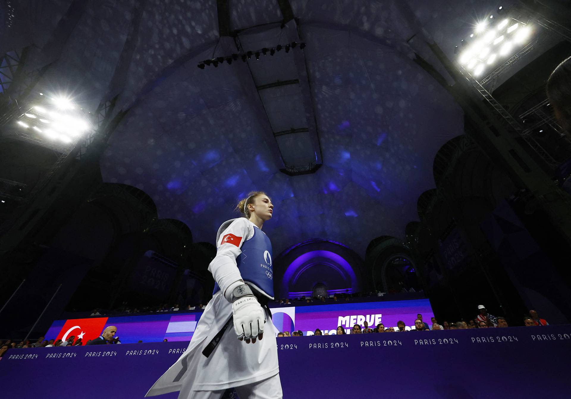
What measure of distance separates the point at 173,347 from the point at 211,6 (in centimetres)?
1185

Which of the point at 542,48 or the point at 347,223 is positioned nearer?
the point at 542,48

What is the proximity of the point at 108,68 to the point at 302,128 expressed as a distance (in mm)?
9514

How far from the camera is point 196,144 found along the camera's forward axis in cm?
1388

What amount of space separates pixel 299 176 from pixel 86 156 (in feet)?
38.4

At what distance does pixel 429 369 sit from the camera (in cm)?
337

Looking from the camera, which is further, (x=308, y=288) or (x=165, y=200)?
(x=308, y=288)

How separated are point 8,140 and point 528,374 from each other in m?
19.3

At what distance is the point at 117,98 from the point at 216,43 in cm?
500

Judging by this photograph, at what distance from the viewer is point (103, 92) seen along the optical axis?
10.8 m

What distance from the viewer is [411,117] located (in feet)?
36.9

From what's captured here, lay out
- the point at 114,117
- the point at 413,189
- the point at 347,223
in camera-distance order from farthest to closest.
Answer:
the point at 347,223, the point at 413,189, the point at 114,117

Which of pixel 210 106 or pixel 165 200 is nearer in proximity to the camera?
pixel 210 106

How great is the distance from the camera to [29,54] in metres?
8.94

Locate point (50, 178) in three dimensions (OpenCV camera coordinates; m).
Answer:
(-9.34, -0.85, 9.98)

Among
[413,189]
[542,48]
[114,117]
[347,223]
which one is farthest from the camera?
[347,223]

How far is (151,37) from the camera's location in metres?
10.4

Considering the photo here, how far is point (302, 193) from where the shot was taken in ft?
60.2

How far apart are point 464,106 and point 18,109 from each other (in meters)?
16.0

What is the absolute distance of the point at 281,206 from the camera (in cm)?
1870

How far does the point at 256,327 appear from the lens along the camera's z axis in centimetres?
117

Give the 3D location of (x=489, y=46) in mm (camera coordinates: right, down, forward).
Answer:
(7016, -5263, 8625)

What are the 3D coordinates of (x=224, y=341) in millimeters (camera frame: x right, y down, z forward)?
(-325, 753, 1329)
